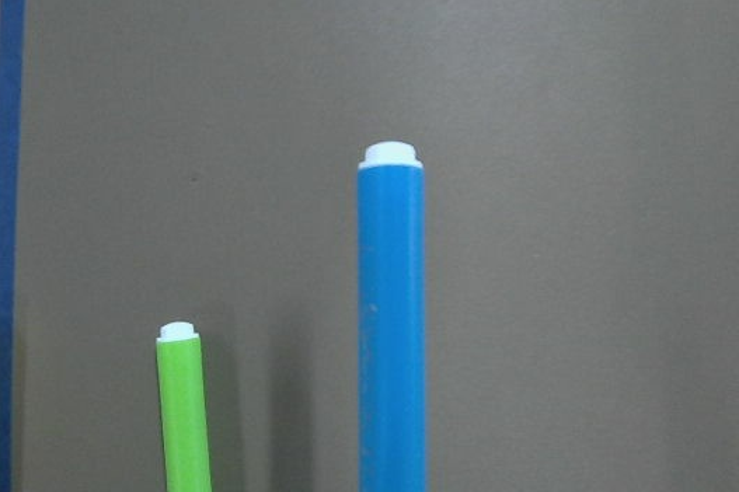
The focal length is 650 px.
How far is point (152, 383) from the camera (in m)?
0.244
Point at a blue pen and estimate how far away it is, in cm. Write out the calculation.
Pixel: (389, 174)
Edge pixels: (360, 350), (424, 350)
Size in the image = 424 - 360 = 64 px
Actual size: about 1.4 cm
Distance = focal length * actual size / size in the image = 650 * 1.4 / 64 = 14.2 cm
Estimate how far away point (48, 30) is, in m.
0.260
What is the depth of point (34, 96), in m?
0.257
